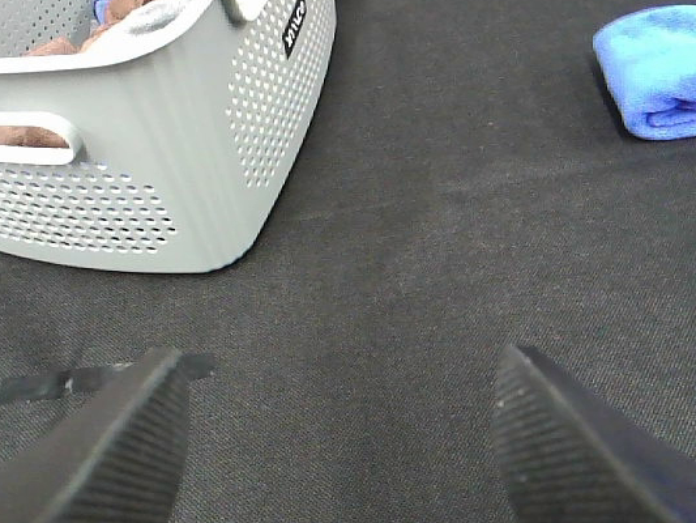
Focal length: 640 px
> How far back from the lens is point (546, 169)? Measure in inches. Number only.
18.7
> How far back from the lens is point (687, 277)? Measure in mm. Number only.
409
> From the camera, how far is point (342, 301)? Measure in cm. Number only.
42.7
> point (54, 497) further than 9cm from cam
No
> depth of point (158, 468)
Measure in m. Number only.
0.105
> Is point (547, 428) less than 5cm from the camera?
No
